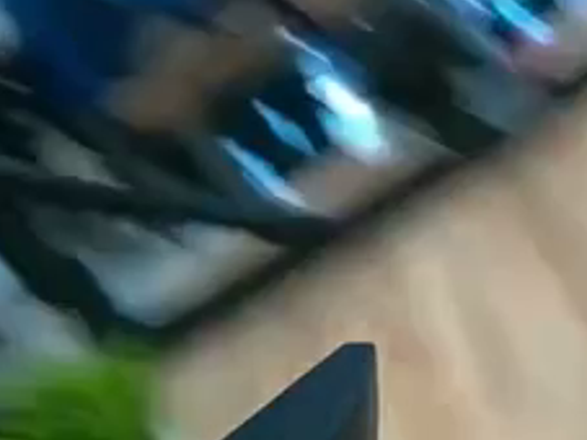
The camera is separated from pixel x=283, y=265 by 78 cm.
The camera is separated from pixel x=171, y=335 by 81 cm.
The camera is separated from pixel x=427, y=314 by 61 cm.
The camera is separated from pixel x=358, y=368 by 10 cm.
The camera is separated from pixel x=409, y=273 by 66 cm.
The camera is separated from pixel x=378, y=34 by 67 cm.
